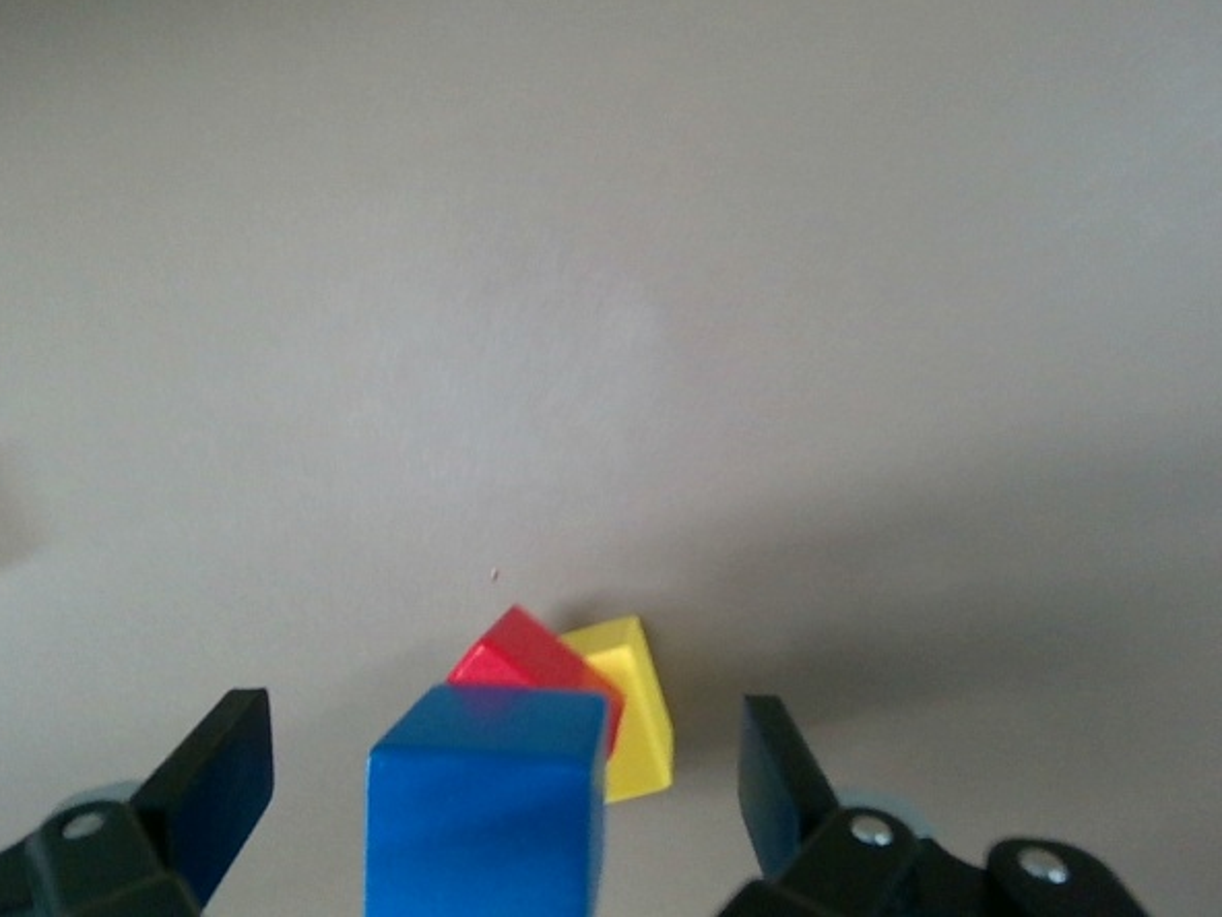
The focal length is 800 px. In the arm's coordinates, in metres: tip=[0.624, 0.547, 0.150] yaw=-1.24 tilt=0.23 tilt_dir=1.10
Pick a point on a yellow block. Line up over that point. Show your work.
Yellow block: at (634, 707)
Where the gripper would land: (514, 715)
Gap right in the picture ~ 0.016 m
Gap up in the picture ~ -0.030 m
Picture right, in the arm's axes = (cos(yaw), sin(yaw)) = (cos(-1.24), sin(-1.24)) = (0.325, -0.946)
Picture up, in the arm's axes = (-sin(yaw), cos(yaw)) = (0.946, 0.325)
Move = gap right * picture right + gap up * picture up = 0.016 * (0.325, -0.946) + (-0.030) * (0.946, 0.325) = (-0.023, -0.025) m
Target = tip + move = (0.624, 0.547) + (-0.023, -0.025) = (0.601, 0.522) m
Distance to move = sqrt((-0.023)**2 + (-0.025)**2) = 0.034 m
Lined up already (within 0.02 m)? 0.034 >= 0.02, so no
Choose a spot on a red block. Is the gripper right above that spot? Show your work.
Red block: at (523, 661)
Where the gripper would land: (514, 715)
Gap right in the picture ~ -0.012 m
Gap up in the picture ~ -0.005 m, ignoring height (the point only appears above the landing spot because of the viewpoint)
Picture right, in the arm's axes = (cos(yaw), sin(yaw)) = (cos(-1.24), sin(-1.24)) = (0.325, -0.946)
Picture up, in the arm's axes = (-sin(yaw), cos(yaw)) = (0.946, 0.325)
Move = gap right * picture right + gap up * picture up = -0.012 * (0.325, -0.946) + (-0.005) * (0.946, 0.325) = (-0.009, 0.010) m
Target = tip + move = (0.624, 0.547) + (-0.009, 0.010) = (0.615, 0.557) m
Distance to move = sqrt((-0.009)**2 + 0.010**2) = 0.013 m
Lined up (within 0.02 m)? 0.013 < 0.02, so yes
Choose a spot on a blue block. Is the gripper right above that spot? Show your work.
Blue block: at (490, 804)
Where the gripper would land: (514, 715)
Gap right in the picture ~ -0.002 m
Gap up in the picture ~ -0.013 m
Picture right, in the arm's axes = (cos(yaw), sin(yaw)) = (cos(-1.24), sin(-1.24)) = (0.325, -0.946)
Picture up, in the arm's axes = (-sin(yaw), cos(yaw)) = (0.946, 0.325)
Move = gap right * picture right + gap up * picture up = -0.002 * (0.325, -0.946) + (-0.013) * (0.946, 0.325) = (-0.013, -0.002) m
Target = tip + move = (0.624, 0.547) + (-0.013, -0.002) = (0.611, 0.545) m
Distance to move = sqrt((-0.013)**2 + (-0.002)**2) = 0.013 m
Lined up (within 0.02 m)? 0.013 < 0.02, so yes
